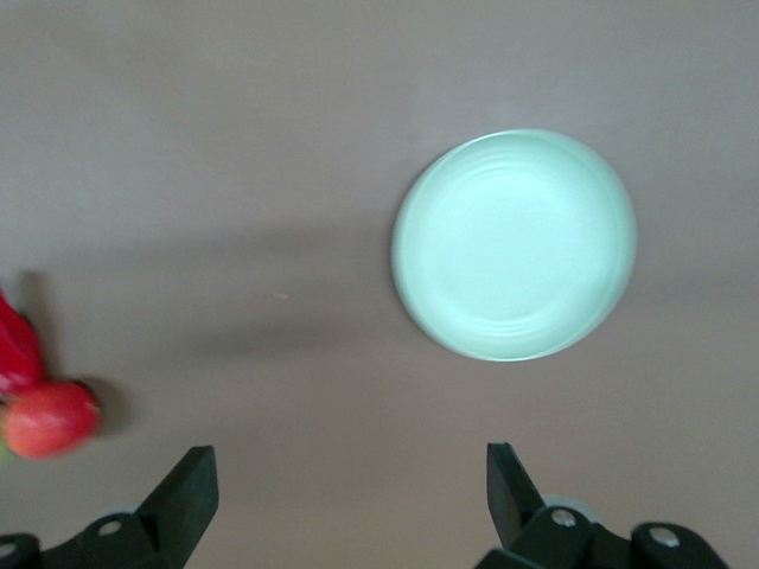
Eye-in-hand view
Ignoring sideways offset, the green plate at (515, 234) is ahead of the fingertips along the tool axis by 31 cm.
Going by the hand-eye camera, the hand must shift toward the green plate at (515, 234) up.
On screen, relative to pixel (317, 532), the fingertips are higher.
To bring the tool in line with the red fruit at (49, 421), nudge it left.
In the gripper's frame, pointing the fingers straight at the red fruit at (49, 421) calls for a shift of 32 cm left and 11 cm down.
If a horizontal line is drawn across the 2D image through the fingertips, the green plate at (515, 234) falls above it.
